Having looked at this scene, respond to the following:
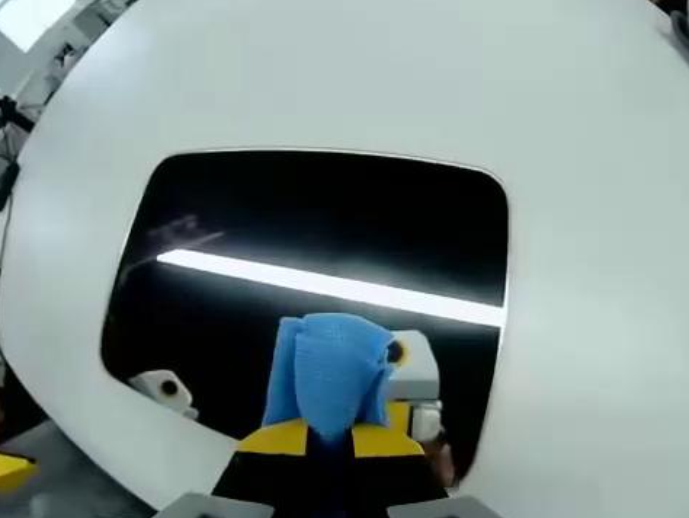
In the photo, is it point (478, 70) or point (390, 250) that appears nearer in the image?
point (390, 250)

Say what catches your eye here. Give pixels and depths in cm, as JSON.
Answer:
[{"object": "cloth", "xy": [330, 365], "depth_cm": 9.9}, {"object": "bright ceiling light strip", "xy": [326, 284], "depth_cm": 14.2}]

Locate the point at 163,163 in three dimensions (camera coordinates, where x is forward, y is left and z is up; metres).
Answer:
(0.186, 0.128, 0.072)

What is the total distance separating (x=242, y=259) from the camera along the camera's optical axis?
0.500ft

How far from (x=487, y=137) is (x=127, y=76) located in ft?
1.344

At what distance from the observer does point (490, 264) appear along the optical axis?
0.434ft

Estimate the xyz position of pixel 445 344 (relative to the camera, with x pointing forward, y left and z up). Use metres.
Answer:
(0.125, -0.045, -0.036)

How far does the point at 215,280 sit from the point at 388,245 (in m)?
0.090

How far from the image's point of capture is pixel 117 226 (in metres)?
0.185

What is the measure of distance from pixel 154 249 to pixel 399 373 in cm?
15.8

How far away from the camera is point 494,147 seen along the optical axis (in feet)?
0.515

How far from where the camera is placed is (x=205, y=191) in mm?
170

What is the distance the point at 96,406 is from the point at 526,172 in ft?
1.046

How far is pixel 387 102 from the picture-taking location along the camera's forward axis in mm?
176

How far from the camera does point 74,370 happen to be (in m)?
0.156

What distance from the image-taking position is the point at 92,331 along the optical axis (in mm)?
163

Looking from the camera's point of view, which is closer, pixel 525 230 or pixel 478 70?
pixel 525 230

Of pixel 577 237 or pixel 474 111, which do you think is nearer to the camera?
pixel 577 237
